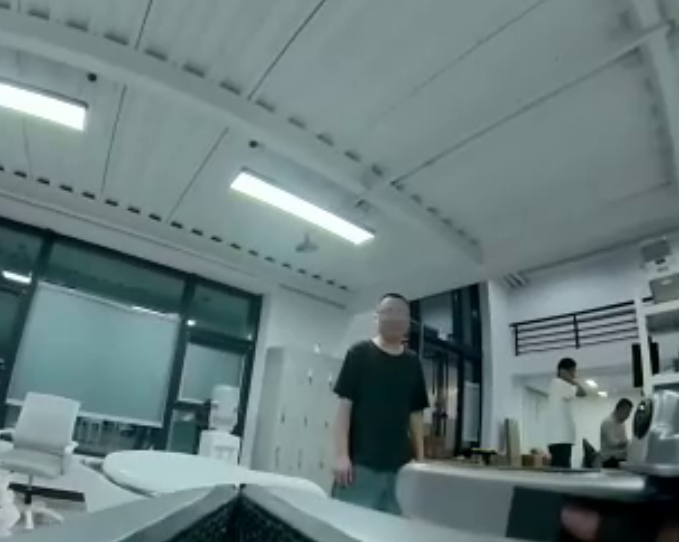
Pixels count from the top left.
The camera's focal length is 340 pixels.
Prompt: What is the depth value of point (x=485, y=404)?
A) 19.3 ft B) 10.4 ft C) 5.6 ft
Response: A

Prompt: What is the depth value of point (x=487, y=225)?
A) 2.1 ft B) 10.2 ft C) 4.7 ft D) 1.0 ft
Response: B

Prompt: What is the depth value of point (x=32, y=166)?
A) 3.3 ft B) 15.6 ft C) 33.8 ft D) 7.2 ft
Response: D

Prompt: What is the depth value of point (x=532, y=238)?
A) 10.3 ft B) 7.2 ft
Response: A

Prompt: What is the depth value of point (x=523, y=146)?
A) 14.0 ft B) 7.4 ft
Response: B

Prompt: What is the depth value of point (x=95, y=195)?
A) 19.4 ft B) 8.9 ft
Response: B

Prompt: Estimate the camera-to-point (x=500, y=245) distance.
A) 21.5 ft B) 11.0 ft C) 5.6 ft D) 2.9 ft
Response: B

